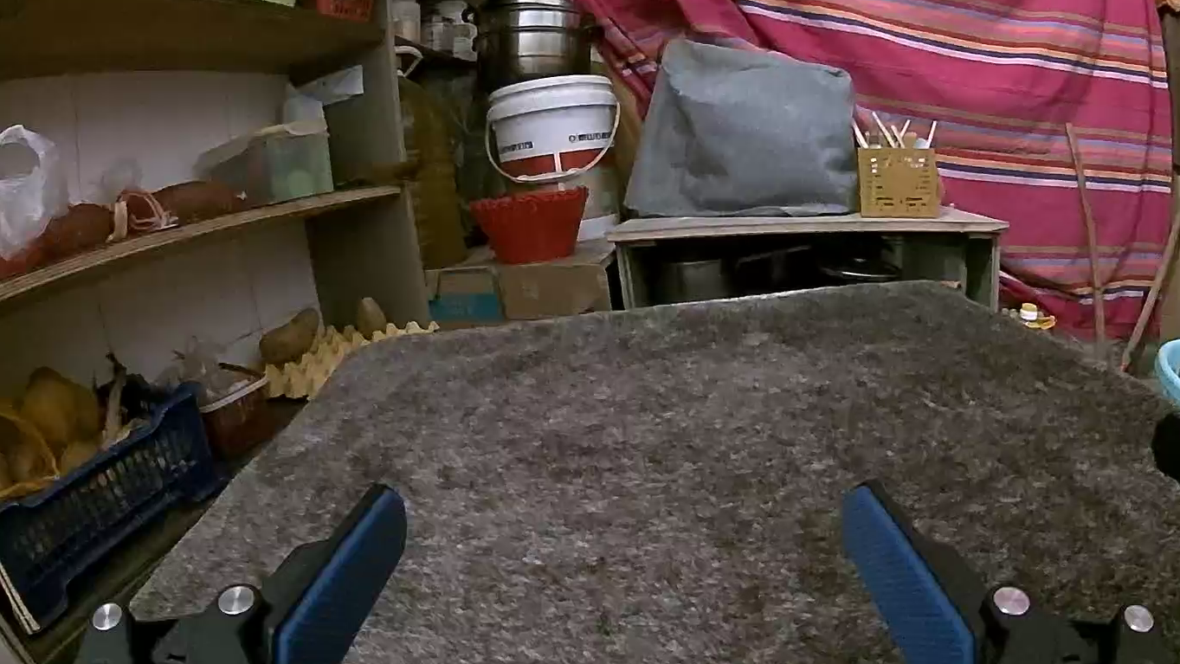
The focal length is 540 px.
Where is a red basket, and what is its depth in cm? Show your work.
Pixel: (532, 227)
Edge pixels: (487, 233), (581, 220)
Apparent span = √((581 − 487)² + (233 − 220)²) = 95 px
Actual span ≈ 18.0 cm
Distance from the camera = focal length × actual span / apparent span = 540 × 18.0 / 95 = 102.3 cm
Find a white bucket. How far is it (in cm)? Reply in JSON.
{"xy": [551, 125], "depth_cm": 108.5}
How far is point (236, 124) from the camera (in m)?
0.708
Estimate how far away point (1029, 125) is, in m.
1.054
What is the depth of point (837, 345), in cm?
46.4
